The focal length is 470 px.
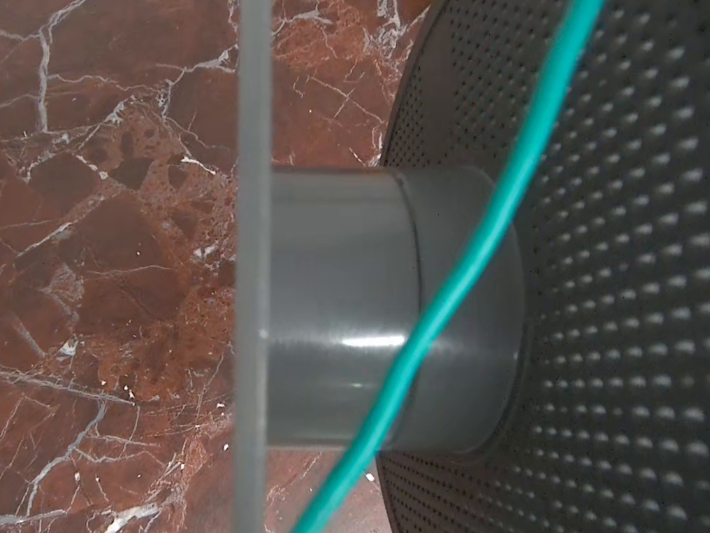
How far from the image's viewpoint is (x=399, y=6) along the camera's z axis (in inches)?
16.51

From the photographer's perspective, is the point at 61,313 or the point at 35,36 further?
the point at 35,36

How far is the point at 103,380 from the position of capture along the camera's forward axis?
0.930 ft

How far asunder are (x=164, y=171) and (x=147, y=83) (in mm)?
69

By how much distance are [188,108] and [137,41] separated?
0.067 m

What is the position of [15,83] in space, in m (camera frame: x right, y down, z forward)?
(-0.256, -0.131, 0.321)

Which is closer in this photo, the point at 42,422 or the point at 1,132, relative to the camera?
the point at 42,422

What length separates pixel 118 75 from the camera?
34.4cm

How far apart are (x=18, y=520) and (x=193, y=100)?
30.1 centimetres

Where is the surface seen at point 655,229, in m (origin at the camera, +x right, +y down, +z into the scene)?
(0.045, -0.005, 0.087)

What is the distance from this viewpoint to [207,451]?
0.950 feet

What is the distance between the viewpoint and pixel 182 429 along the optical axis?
0.289m

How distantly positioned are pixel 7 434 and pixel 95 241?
13.5cm

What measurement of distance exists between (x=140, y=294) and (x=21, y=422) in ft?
0.366

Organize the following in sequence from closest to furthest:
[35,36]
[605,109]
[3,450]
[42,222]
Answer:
[605,109] < [3,450] < [42,222] < [35,36]

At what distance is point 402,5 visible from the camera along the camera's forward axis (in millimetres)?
420

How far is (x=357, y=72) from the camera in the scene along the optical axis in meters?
0.394

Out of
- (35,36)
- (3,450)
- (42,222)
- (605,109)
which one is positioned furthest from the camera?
(35,36)

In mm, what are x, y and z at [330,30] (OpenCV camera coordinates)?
(-25, -174, 398)

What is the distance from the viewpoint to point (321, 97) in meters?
0.380

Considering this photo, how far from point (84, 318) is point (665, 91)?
31.3 cm

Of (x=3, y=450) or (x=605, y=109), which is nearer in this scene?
(x=605, y=109)

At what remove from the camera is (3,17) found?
33.3 centimetres
